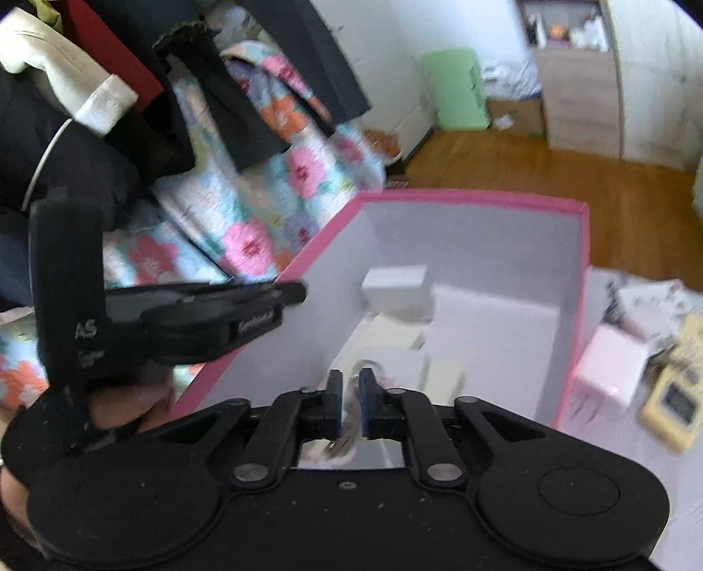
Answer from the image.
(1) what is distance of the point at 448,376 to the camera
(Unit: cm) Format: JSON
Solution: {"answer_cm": 23.7}
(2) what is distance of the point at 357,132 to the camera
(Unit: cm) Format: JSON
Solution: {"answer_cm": 100.7}
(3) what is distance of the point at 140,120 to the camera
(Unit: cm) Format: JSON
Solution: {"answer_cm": 46.2}
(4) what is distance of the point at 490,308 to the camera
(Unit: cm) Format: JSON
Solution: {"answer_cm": 27.9}
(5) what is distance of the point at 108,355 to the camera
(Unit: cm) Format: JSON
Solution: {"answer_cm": 9.8}
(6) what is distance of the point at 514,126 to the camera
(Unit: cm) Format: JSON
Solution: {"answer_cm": 159.8}
